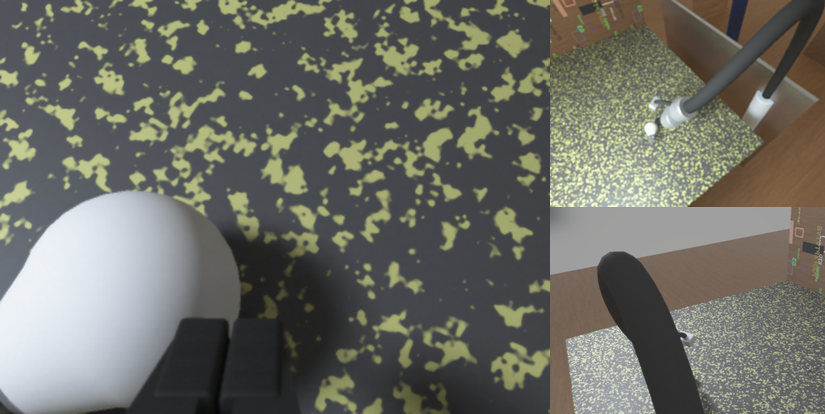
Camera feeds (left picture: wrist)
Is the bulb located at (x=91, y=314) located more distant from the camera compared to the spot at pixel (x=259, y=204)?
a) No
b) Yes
a) No
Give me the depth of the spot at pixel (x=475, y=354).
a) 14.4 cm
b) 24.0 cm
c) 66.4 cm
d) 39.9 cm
a) 14.4 cm
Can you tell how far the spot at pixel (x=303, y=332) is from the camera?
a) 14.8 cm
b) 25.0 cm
a) 14.8 cm
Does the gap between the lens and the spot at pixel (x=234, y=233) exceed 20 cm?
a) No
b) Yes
a) No
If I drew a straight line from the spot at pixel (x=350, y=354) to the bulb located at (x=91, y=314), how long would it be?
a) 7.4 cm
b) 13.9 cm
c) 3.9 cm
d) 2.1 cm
a) 7.4 cm
